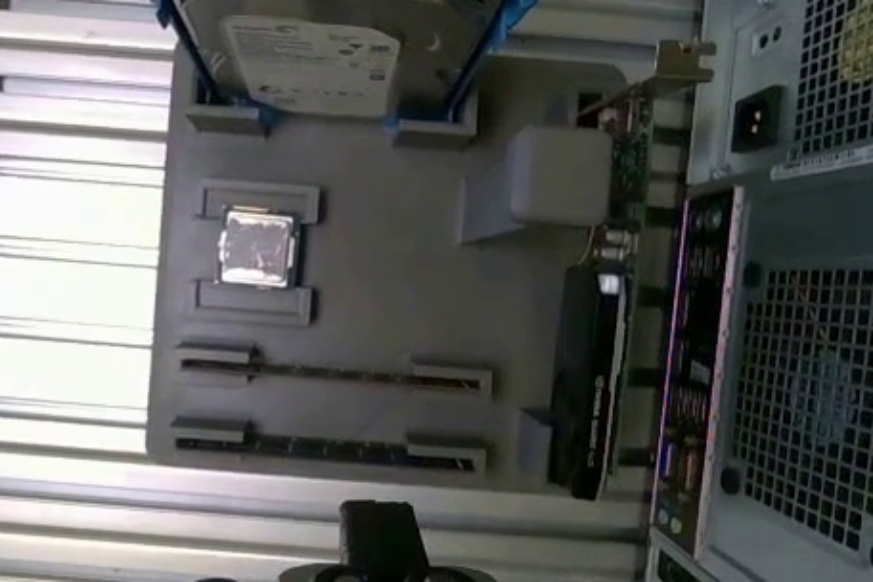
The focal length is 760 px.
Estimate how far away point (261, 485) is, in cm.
36.9
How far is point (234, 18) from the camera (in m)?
0.240
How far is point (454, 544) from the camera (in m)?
0.368
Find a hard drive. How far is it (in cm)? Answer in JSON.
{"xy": [330, 20], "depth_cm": 23.6}
